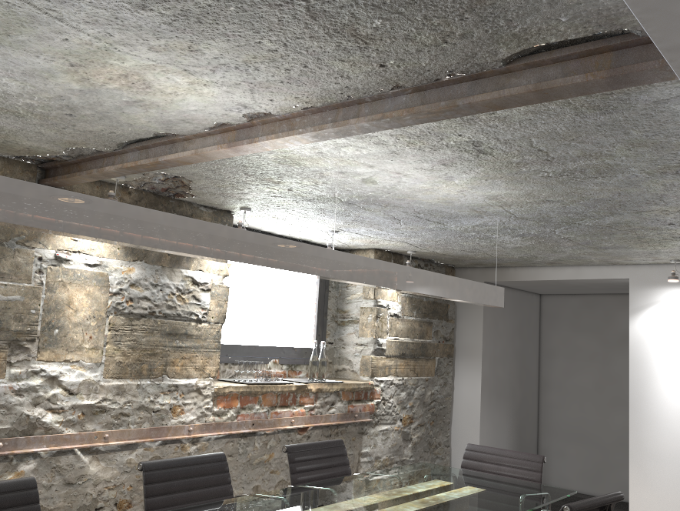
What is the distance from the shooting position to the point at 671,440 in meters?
5.33

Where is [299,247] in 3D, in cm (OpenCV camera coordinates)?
(-15, -3, 251)

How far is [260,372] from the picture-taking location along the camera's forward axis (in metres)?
4.60

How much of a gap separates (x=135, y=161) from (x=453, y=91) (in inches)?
57.8

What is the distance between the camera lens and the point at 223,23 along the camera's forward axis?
1.67 meters

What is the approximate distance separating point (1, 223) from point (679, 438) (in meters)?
5.21

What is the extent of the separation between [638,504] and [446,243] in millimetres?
2558

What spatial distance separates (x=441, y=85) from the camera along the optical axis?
198 cm

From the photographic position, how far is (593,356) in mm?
7098

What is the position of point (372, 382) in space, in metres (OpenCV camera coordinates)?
(0.26, 1.01, 5.46)

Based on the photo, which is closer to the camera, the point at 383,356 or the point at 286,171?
the point at 286,171

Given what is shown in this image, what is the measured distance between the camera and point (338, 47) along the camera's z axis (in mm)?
1776

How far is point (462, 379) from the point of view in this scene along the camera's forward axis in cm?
647

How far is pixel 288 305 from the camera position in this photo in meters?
5.29

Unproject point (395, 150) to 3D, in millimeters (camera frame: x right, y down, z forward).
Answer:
(219, -417, 2707)

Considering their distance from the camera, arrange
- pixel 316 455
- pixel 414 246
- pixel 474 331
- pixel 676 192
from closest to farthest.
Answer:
pixel 676 192 → pixel 316 455 → pixel 414 246 → pixel 474 331

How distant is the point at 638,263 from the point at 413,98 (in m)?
4.22

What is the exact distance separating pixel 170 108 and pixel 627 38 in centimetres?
146

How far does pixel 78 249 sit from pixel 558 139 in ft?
7.82

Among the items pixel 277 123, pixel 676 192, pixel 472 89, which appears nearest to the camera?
pixel 472 89

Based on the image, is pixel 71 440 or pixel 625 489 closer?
pixel 71 440

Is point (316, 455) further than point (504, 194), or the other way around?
point (316, 455)

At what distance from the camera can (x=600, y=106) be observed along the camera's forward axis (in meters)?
2.11
